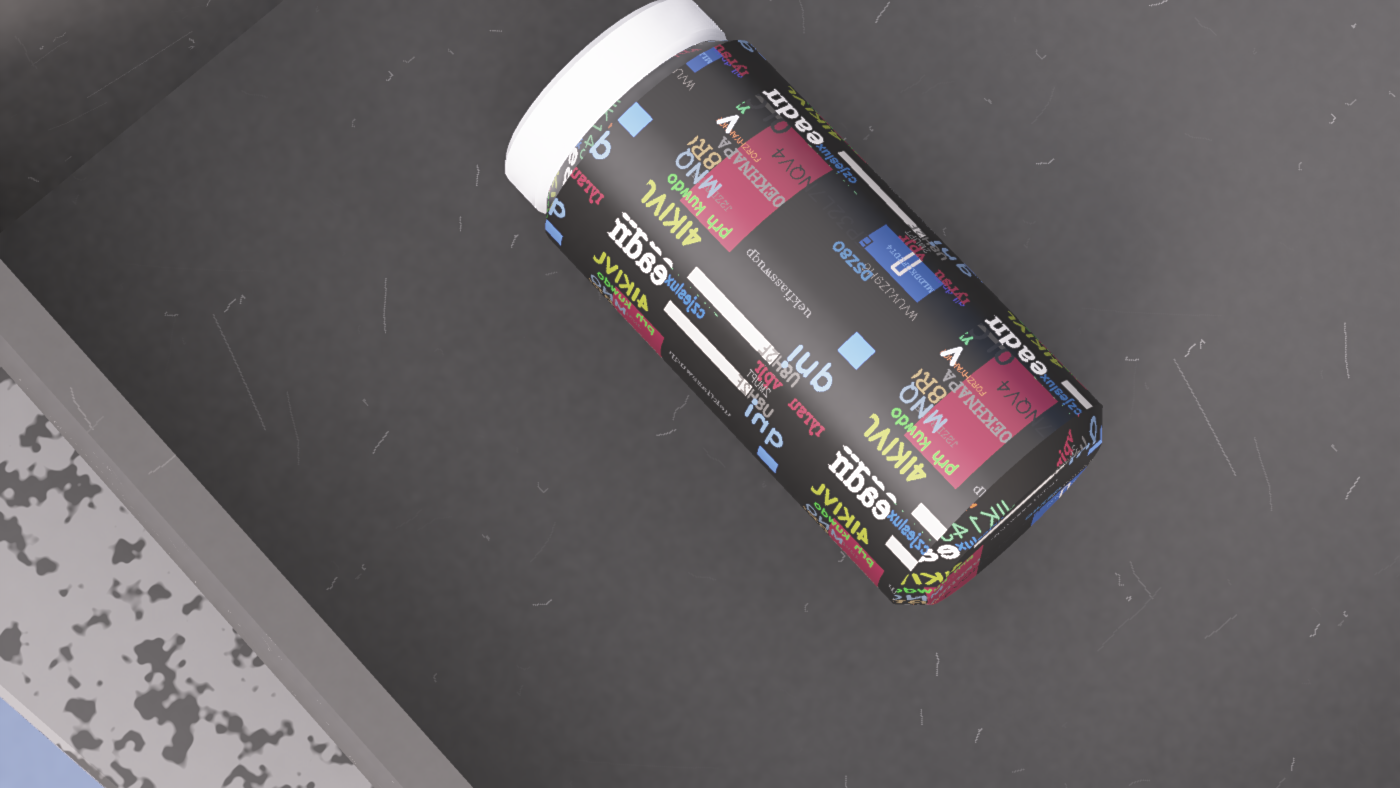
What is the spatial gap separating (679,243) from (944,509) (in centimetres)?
8.9

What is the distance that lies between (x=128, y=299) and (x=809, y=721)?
0.204m

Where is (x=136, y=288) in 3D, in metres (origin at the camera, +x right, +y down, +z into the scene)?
(-0.144, -0.027, 0.885)

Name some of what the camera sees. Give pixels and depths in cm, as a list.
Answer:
- jar (802, 300): 81.2 cm

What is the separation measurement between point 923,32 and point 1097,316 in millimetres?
88

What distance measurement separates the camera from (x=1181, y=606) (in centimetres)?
86.1

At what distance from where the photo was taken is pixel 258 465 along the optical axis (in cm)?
87.2

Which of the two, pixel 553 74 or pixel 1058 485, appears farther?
pixel 553 74

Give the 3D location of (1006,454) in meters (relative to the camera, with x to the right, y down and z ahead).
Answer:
(0.071, 0.014, 0.801)

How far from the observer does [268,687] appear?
2.821 ft

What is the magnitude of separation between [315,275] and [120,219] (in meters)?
0.053

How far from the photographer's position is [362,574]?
34.03 inches

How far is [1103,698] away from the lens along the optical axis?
855 millimetres

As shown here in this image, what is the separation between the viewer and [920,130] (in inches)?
35.26

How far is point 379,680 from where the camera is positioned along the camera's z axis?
2.812 ft

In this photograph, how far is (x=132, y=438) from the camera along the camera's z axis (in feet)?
2.470
